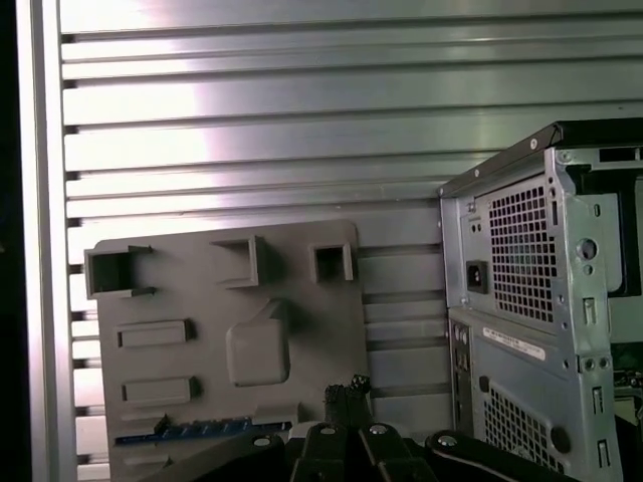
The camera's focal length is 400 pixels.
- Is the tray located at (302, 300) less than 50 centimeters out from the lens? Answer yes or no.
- Yes
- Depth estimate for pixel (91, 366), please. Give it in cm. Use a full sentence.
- From the viewpoint of this photo, pixel (91, 366) is 33.1 centimeters away.
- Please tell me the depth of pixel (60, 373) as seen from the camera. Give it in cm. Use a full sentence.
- The depth at pixel (60, 373) is 32.9 centimeters.
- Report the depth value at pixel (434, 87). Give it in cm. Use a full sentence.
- In this image, the depth of pixel (434, 87) is roughly 34.3 centimeters.
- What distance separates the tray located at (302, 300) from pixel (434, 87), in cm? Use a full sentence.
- Pixel (434, 87) lies at a distance from the tray located at (302, 300) of about 21.5 centimeters.
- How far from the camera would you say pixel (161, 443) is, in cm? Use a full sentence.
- The depth at pixel (161, 443) is 32.1 centimeters.
